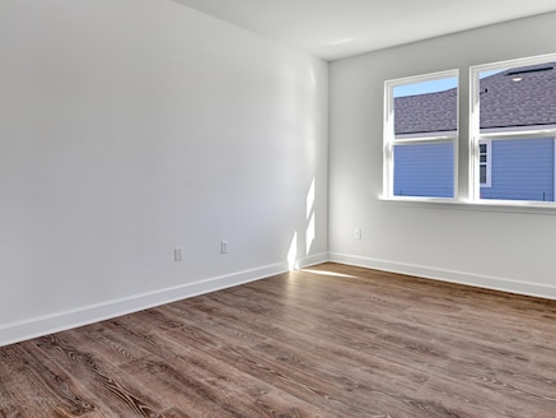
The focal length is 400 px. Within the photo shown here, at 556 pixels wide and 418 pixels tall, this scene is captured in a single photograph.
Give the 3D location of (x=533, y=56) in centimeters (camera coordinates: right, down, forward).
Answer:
(239, -143, 381)

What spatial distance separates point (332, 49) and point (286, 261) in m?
2.60

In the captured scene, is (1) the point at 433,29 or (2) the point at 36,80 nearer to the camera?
(2) the point at 36,80

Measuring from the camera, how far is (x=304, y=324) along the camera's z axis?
314 centimetres

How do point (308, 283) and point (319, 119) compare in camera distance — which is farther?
point (319, 119)

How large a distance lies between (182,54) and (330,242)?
3050mm

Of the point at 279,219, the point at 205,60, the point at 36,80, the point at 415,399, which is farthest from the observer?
the point at 279,219

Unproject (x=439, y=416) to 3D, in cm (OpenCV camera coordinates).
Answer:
(76, 97, 195)

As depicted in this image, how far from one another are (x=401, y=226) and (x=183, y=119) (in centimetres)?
275

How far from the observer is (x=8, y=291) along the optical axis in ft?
8.79

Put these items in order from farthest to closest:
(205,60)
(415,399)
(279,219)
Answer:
(279,219)
(205,60)
(415,399)

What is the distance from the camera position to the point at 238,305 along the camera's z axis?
3581 mm

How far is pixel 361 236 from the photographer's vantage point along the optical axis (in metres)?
5.12

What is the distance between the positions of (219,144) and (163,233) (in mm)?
1049

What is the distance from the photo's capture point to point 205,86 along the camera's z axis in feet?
12.6

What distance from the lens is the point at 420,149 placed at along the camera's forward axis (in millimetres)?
4662

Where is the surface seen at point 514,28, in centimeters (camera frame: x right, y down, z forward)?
(228, -174, 391)

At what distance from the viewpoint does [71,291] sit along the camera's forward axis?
9.85 feet

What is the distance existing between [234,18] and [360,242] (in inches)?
117

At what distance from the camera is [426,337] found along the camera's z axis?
115 inches

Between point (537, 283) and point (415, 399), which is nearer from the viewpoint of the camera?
point (415, 399)

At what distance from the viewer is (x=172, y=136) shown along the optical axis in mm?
3591

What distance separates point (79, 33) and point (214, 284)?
2.46 meters
